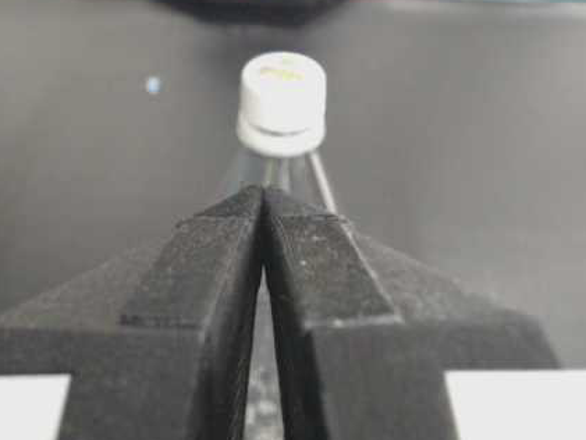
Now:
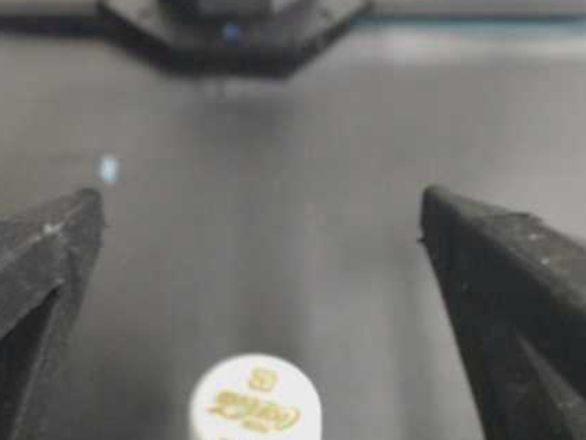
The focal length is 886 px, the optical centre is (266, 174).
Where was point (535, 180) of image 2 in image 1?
[503, 99]
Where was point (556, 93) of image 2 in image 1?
[525, 43]
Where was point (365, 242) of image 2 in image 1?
[361, 135]
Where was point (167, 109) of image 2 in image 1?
[201, 43]
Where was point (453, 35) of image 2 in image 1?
[441, 1]
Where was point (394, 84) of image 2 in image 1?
[390, 32]
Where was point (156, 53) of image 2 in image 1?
[192, 6]
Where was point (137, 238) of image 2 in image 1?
[176, 127]
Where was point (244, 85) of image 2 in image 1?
[265, 29]
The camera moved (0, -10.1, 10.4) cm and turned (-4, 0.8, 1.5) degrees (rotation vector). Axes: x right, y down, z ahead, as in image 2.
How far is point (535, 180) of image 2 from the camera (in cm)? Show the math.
Same point in image 1: (503, 99)
Lens distortion: small
With the camera's turn undone = (503, 99) rotated by (4, -0.8, -1.5) degrees = (489, 31)
Disparity in y = 31 - 180 = -149 px
Pixels from centre = 31 - 174 = -143 px
Depth = (focal length × move down - pixels from centre × move ahead) / disparity = (886 × (-10.1) - (-143) × 10.4) / (-149) = (-8948.6 - (-1487.2)) / (-149) = -7461.4 / (-149) = 50.1 cm
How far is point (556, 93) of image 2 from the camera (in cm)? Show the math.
Same point in image 1: (525, 43)
Lens distortion: small
With the camera's turn undone = (525, 43) rotated by (4, -0.8, -1.5) degrees = (511, -27)
Disparity in y = -27 - 93 = -120 px
Pixels from centre = -27 - 174 = -201 px
Depth = (focal length × move down - pixels from centre × move ahead) / disparity = (886 × (-10.1) - (-201) × 10.4) / (-120) = (-8948.6 - (-2090.4)) / (-120) = -6858.2 / (-120) = 57.2 cm
